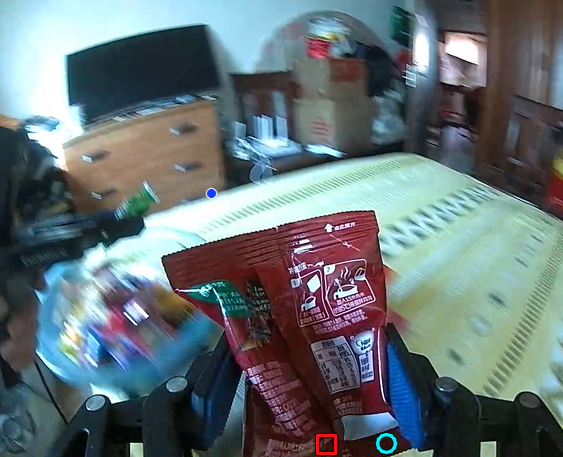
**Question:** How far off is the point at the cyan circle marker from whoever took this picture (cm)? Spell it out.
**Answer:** Eight centimetres.

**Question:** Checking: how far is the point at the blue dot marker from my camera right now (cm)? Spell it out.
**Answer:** One hundred forty-nine centimetres.

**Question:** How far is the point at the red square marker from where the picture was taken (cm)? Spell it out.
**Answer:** Eight centimetres.

